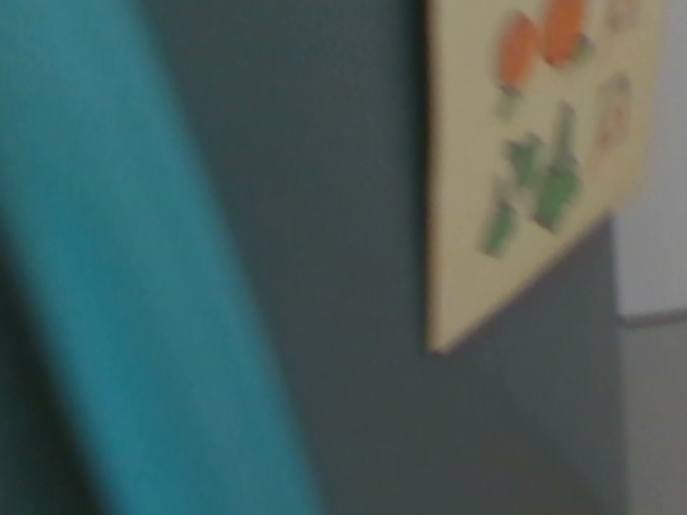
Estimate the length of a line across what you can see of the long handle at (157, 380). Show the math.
Actual size ≈ 2.0 cm
Endpoints: (71, 415), (263, 338)
Apparent size = √((263 − 71)² + (415 − 338)²) = 207 px
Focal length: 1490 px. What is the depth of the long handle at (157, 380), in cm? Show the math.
Depth = focal length × actual size / apparent size = 1490 × 2.0 / 207 = 14.4 cm
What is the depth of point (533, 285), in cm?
25.5
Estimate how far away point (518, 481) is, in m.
0.266
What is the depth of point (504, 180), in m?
0.225
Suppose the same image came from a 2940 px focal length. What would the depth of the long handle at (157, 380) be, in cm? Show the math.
Depth = focal length × actual size / apparent size = 2940 × 2.0 / 207 = 28.4 cm
